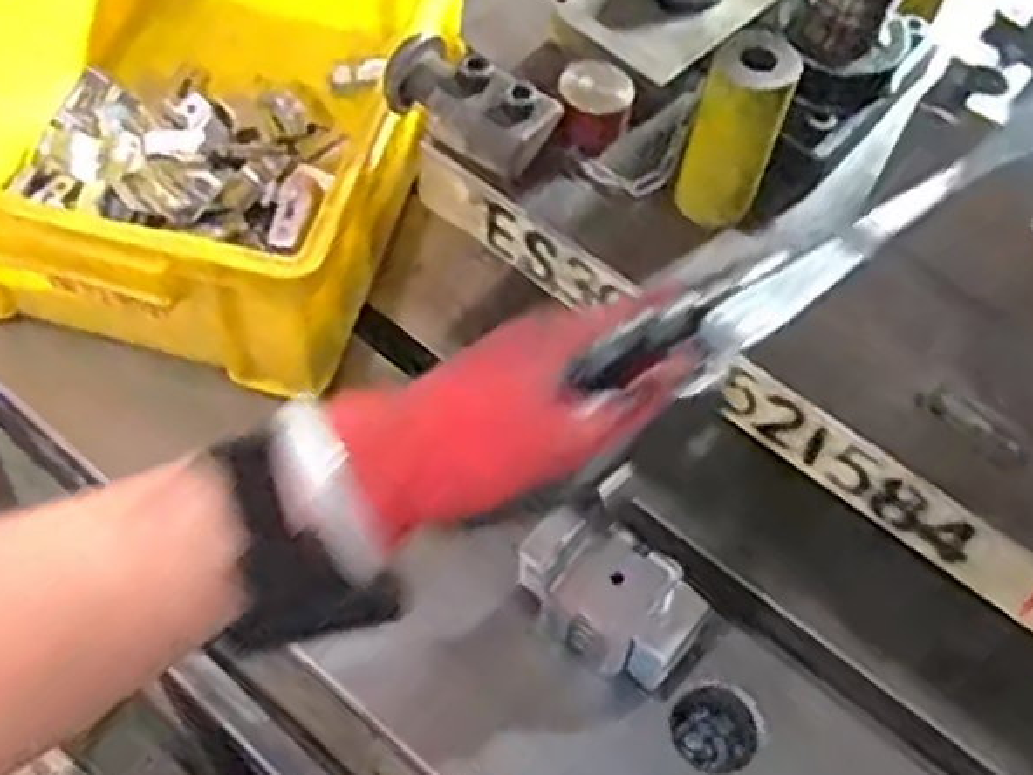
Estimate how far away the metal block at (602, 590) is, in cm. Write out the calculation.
Opposite edges: (526, 536), (691, 657)
Physical size ~ 10.4 cm
Size in the image = sqrt((691 - 526)**2 + (657 - 536)**2) = 205 px
Focal length ~ 1170 px
Distance = focal length * physical size / size in the image = 1170 * 10.4 / 205 = 59.4 cm
